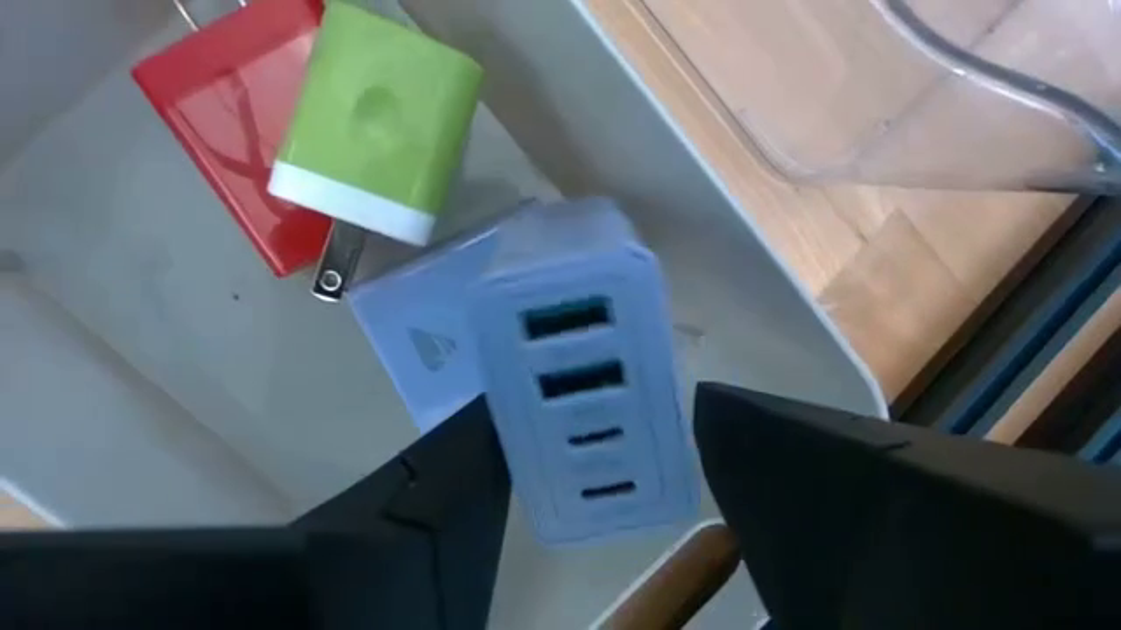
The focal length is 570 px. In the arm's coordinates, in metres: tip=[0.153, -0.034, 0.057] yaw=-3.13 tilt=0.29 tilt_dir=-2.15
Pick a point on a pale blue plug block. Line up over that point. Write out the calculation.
Pale blue plug block: pixel (578, 394)
Where the gripper would land: (613, 410)
Gap right in the picture ≈ -0.012 m
Gap up in the picture ≈ 0.009 m
Picture right, in the arm's axes = (cos(yaw), sin(yaw)) = (cos(-3.13), sin(-3.13)) = (-1.000, -0.012)
Picture up, in the arm's axes = (-sin(yaw), cos(yaw)) = (0.012, -1.000)
Move = gap right × picture right + gap up × picture up = -0.012 × (-1.000, -0.012) + 0.009 × (0.012, -1.000) = (0.012, -0.009) m
Goal = tip + move = (0.153, -0.034) + (0.012, -0.009) = (0.165, -0.043) m
Distance to move = √(0.012² + (-0.009)²) = 0.015 m
Lined up to begin with (within 0.02 m)? 0.015 < 0.02, so yes
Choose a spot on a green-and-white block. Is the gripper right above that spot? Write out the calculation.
Green-and-white block: pixel (373, 119)
Where the gripper would land: (613, 410)
Gap right in the picture ≈ -0.043 m
Gap up in the picture ≈ 0.055 m
Picture right, in the arm's axes = (cos(yaw), sin(yaw)) = (cos(-3.13), sin(-3.13)) = (-1.000, -0.012)
Picture up, in the arm's axes = (-sin(yaw), cos(yaw)) = (0.012, -1.000)
Move = gap right × picture right + gap up × picture up = -0.043 × (-1.000, -0.012) + 0.055 × (0.012, -1.000) = (0.044, -0.054) m
Goal = tip + move = (0.153, -0.034) + (0.044, -0.054) = (0.197, -0.088) m
Distance to move = √(0.044² + (-0.054)²) = 0.070 m
Lined up (within 0.02 m)? 0.070 ≥ 0.02, so no
